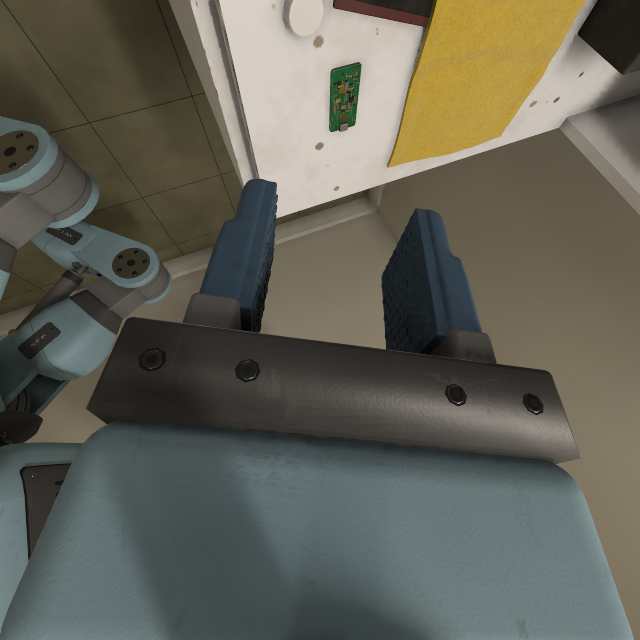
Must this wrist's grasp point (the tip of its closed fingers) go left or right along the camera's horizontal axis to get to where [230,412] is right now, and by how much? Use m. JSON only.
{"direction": "left", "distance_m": 0.023}

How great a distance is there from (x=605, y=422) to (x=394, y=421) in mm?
1083

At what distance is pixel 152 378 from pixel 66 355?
883 millimetres

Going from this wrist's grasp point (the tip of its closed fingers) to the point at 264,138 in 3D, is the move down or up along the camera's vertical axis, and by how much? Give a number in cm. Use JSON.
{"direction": "up", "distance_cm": 15.0}

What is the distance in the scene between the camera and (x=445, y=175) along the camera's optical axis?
3.578ft

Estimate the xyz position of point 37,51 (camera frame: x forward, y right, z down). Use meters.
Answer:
(0.766, -0.663, -0.630)

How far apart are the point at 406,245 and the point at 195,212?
1436mm

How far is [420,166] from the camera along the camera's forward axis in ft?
1.510

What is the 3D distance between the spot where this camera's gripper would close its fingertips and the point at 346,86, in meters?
0.263

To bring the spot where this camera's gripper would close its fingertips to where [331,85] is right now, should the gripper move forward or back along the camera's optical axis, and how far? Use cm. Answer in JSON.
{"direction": "forward", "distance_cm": 17.7}

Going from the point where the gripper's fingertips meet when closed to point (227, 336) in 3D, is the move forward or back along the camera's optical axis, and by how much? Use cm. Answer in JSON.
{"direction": "back", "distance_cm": 6.0}

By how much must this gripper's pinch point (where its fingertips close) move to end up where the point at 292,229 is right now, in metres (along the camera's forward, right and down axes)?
(1.509, -0.144, -0.421)

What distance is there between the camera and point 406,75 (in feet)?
1.074

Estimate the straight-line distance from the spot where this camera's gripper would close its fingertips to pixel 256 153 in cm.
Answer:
26.7

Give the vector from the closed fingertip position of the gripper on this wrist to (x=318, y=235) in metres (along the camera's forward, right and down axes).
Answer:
(1.512, -0.014, -0.391)

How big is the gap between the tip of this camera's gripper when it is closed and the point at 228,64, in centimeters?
25.5

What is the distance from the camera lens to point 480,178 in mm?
948

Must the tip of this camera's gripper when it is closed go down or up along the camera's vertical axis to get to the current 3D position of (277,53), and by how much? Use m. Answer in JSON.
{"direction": "up", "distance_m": 0.184}

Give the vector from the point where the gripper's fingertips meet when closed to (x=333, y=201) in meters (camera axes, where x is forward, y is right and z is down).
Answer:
(1.519, 0.062, -0.564)

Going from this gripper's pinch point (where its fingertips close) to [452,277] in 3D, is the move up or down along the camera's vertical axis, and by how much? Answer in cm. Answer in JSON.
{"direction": "down", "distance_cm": 2.0}
